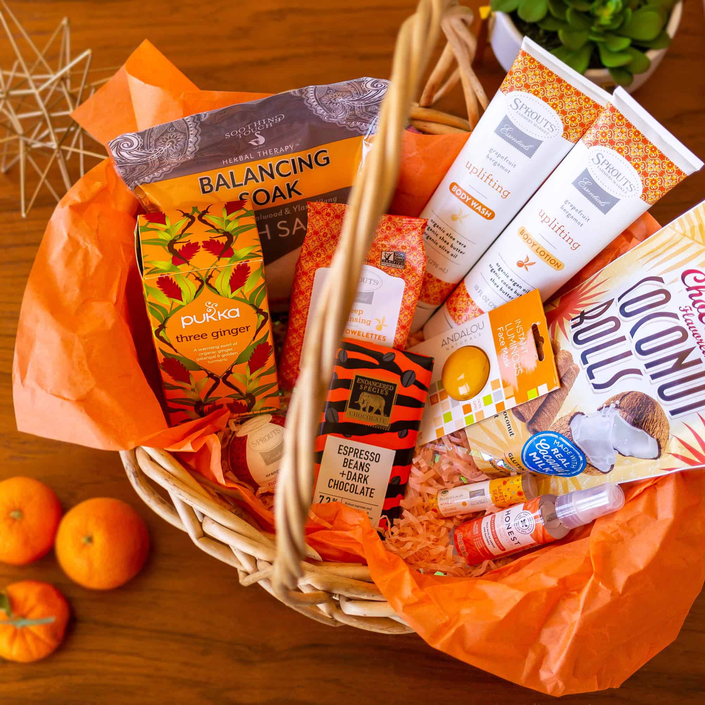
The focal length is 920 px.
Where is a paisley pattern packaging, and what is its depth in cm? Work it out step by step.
Position in the image: (258, 160)
Endpoints: (127, 184), (366, 133)
Apparent size = sqrt((366 - 127)**2 + (184 - 133)**2) = 244 px
Actual size ~ 16.8 cm
Distance = focal length * actual size / apparent size = 920 * 16.8 / 244 = 63.3 cm
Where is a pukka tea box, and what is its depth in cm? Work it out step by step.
Position in the image: (208, 310)
Endpoints: (191, 206), (233, 416)
Apparent size = sqrt((233 - 191)**2 + (416 - 206)**2) = 214 px
Actual size ~ 14.4 cm
Distance = focal length * actual size / apparent size = 920 * 14.4 / 214 = 61.9 cm
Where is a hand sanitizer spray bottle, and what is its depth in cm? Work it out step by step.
Position in the image: (534, 521)
Endpoints: (455, 548), (623, 493)
Apparent size = sqrt((623 - 455)**2 + (548 - 493)**2) = 177 px
Actual size ~ 11.6 cm
Distance = focal length * actual size / apparent size = 920 * 11.6 / 177 = 60.3 cm
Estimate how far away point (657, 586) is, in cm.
57.5
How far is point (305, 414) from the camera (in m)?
0.437
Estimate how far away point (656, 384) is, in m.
0.582
